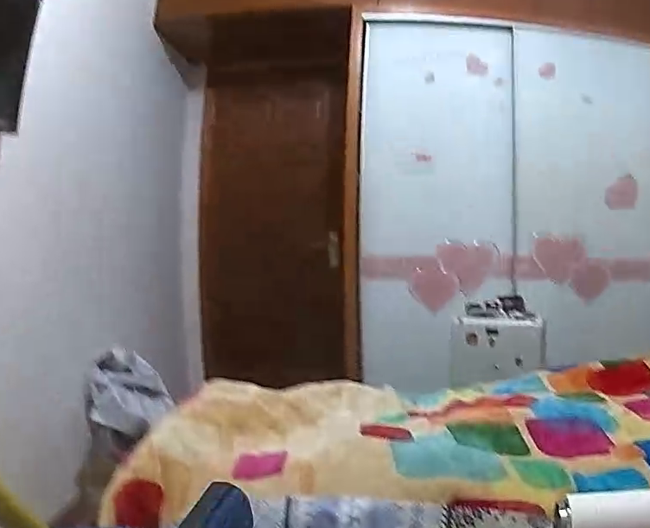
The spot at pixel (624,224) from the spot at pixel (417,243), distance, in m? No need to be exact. 0.98m
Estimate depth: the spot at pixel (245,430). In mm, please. 951mm
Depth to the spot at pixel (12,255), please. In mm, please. 1454mm
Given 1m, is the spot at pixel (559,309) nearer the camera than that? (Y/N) N
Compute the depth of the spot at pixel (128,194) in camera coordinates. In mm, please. 2323mm
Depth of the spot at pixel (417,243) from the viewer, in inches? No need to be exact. 92in
